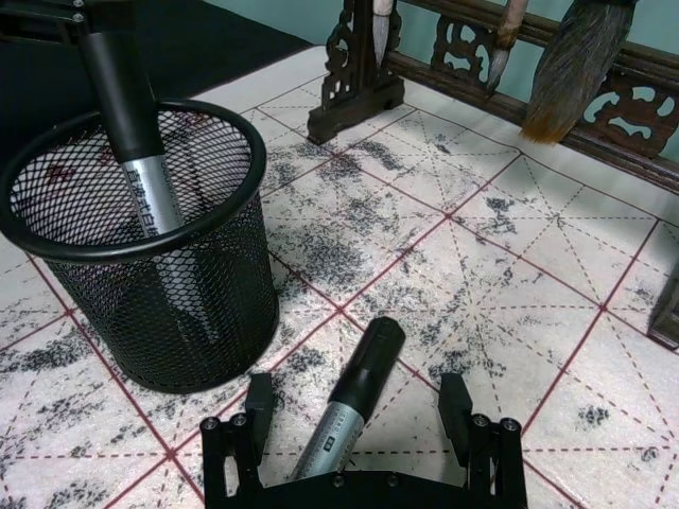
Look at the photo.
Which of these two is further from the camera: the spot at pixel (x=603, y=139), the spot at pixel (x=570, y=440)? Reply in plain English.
Of the spot at pixel (x=603, y=139) and the spot at pixel (x=570, y=440), the one sitting further away is the spot at pixel (x=603, y=139).
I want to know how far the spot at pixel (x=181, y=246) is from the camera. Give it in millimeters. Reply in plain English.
Along the camera's viewing axis, the spot at pixel (x=181, y=246) is 121 millimetres out.
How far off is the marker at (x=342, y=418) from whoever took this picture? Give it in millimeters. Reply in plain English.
From the viewpoint of this photo, the marker at (x=342, y=418) is 162 millimetres away.
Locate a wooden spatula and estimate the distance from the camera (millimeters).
I can't answer that: there isn't a wooden spatula in the photo.
